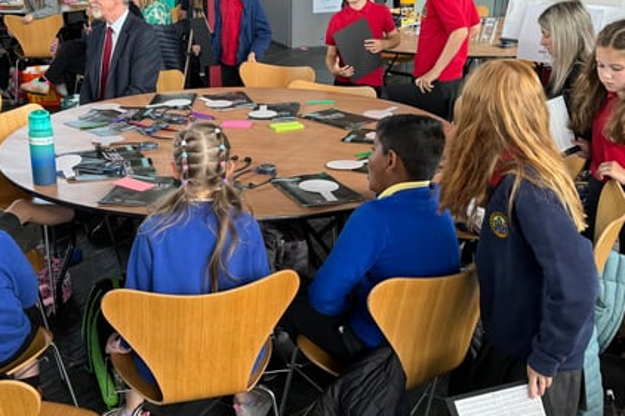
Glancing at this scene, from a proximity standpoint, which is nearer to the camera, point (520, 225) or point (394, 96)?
point (520, 225)

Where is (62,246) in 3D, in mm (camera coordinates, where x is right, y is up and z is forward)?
(-1204, -186, 3665)

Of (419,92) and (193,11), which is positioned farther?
(193,11)

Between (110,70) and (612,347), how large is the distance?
274 centimetres

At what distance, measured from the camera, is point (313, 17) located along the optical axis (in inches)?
346

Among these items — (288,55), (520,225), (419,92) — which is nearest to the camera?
(520,225)

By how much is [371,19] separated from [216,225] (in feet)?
9.76

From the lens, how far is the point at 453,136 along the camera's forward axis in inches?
78.9

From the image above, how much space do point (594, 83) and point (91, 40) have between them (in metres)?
2.58

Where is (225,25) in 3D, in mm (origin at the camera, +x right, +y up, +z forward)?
(-583, 1224, 5152)

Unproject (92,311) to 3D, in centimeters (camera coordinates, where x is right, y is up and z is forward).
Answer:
(-77, -36, 267)

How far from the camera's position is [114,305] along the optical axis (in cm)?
186

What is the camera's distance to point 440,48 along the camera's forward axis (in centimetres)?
417

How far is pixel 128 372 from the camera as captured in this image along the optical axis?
2205mm

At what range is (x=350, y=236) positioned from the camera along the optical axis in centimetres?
212

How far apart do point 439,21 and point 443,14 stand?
0.09m

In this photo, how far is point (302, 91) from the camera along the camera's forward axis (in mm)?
4220

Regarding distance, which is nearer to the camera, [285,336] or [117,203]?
[117,203]

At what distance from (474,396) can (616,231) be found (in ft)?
2.26

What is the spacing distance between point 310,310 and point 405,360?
36 cm

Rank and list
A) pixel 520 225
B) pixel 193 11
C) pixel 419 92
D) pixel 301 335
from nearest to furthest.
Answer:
pixel 520 225 → pixel 301 335 → pixel 419 92 → pixel 193 11

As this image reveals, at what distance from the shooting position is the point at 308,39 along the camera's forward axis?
8.86 meters

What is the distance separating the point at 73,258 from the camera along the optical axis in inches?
151
